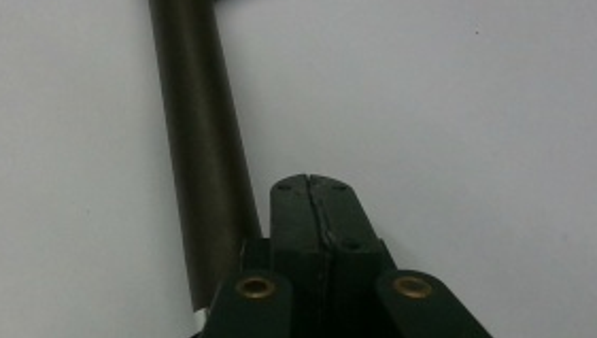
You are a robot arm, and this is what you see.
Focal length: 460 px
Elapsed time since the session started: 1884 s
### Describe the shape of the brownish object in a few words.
Long, straight and narrow

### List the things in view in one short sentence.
A dark gripper and a long, dark brownish object are in view against a pale, plain surface.

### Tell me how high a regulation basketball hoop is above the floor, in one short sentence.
A regulation basketball hoop is 10 feet, or about 3.05 metres, above the floor.

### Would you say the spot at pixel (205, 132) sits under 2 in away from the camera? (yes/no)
No

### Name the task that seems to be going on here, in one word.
Manipulation

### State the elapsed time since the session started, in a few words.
1884 s

